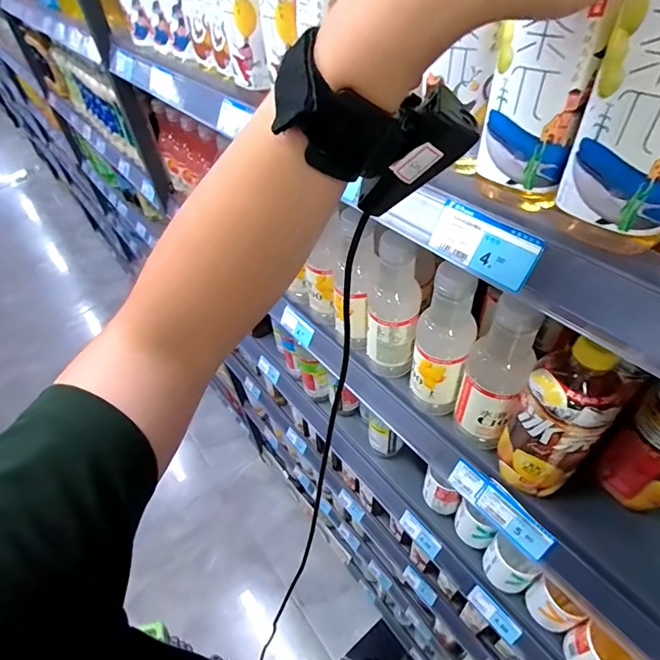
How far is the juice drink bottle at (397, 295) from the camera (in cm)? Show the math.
Edges: (404, 237), (380, 375)
True span ≈ 17.2 cm
Apparent span = sqrt((404 - 380)^2 + (375 - 237)^2) = 140 px
Focal length ≈ 420 px
Depth = focal length * true span / apparent span = 420 * 17.2 / 140 = 51.6 cm
